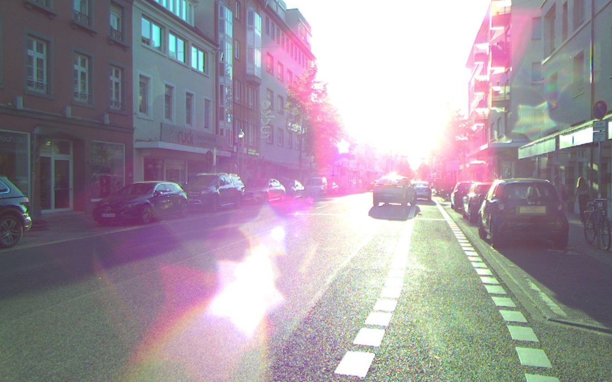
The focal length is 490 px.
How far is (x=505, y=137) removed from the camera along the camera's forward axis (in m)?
33.7

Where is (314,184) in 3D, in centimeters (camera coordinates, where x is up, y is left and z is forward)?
(58, -75, 4441)

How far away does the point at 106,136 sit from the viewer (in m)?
22.2

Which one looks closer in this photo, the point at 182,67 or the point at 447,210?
the point at 447,210

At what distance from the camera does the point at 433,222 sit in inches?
632

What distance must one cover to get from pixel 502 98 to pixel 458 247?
94.3ft

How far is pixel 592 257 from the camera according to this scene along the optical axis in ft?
29.8

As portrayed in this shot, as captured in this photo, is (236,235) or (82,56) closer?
(236,235)

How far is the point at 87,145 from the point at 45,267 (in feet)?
47.0

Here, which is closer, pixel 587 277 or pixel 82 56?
pixel 587 277

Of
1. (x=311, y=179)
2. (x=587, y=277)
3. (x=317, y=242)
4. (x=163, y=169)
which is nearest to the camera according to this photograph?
(x=587, y=277)

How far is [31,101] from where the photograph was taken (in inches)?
706

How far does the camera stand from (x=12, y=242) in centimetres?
1115

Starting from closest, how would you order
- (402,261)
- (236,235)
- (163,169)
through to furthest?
1. (402,261)
2. (236,235)
3. (163,169)

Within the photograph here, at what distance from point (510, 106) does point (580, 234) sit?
2525cm

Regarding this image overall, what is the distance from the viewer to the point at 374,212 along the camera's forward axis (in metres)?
19.0

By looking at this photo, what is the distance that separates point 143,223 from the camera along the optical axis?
609 inches

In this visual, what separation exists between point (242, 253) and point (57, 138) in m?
15.0

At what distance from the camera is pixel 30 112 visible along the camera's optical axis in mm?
17885

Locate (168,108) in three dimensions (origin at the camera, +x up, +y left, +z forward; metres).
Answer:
(4.43, 7.64, 27.71)

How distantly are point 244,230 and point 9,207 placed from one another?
17.6ft

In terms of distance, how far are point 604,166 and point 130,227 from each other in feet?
52.8

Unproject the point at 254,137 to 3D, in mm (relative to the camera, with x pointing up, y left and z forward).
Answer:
(4290, 4262, 41399)
